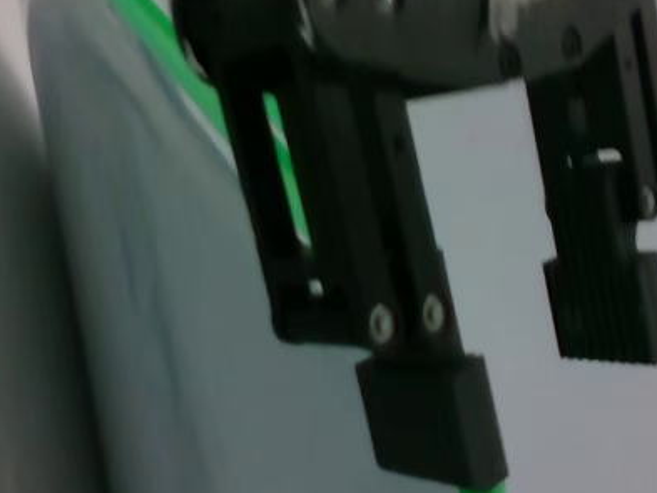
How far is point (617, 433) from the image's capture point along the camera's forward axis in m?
0.42

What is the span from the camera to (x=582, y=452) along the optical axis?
41.6 centimetres

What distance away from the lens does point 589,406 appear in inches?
16.62

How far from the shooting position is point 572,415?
0.42m

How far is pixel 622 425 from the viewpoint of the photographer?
419 mm

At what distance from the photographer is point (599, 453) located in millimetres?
416

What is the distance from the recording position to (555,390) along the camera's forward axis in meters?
0.42

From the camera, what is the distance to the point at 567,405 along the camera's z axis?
42.3 cm

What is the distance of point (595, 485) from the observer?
0.41 metres
